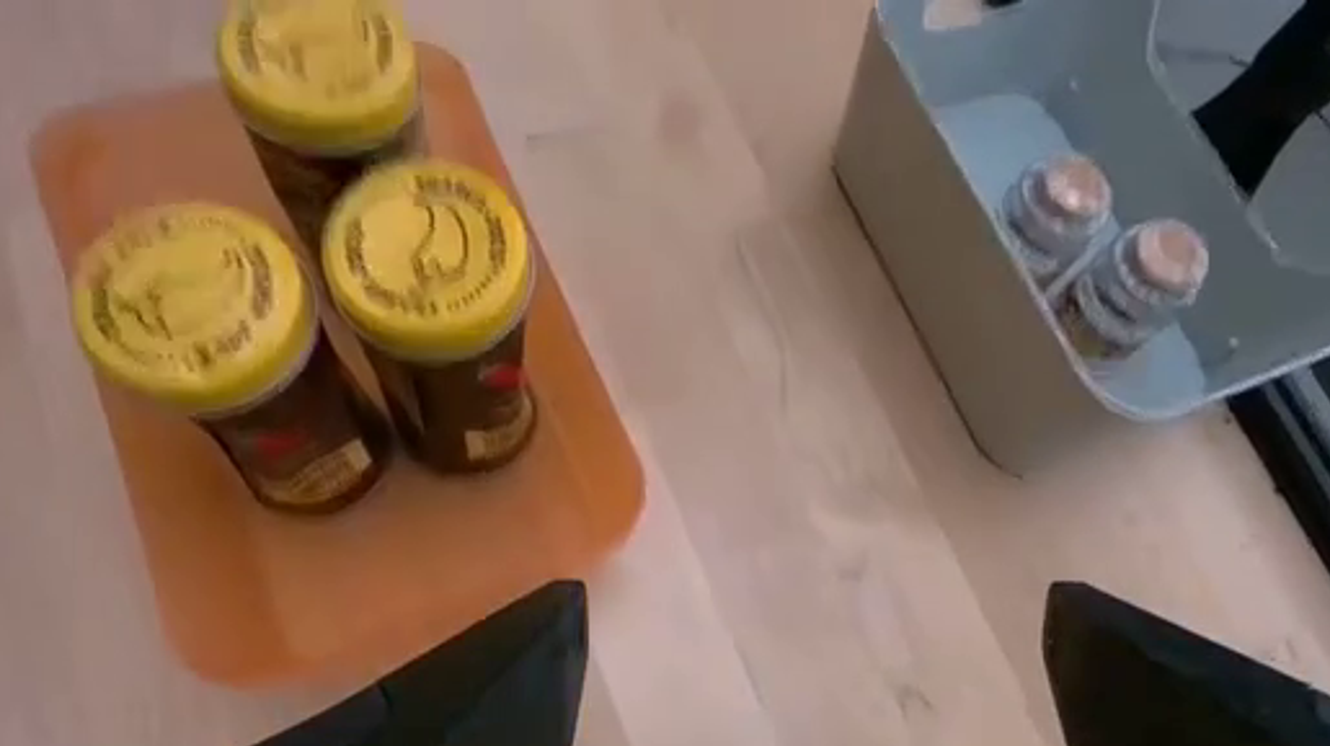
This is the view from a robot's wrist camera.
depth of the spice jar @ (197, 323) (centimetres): 18.6
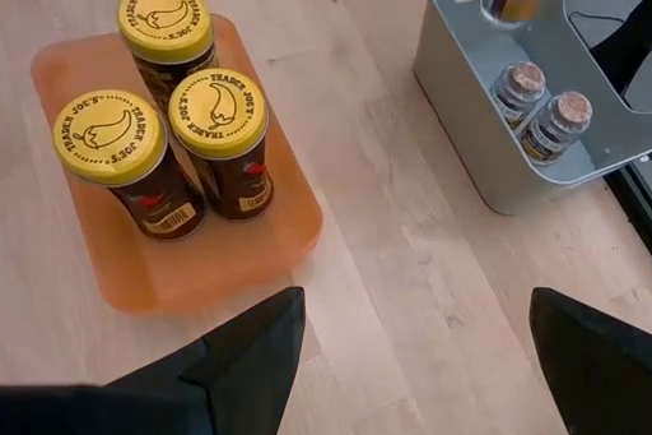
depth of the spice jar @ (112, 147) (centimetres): 19.7
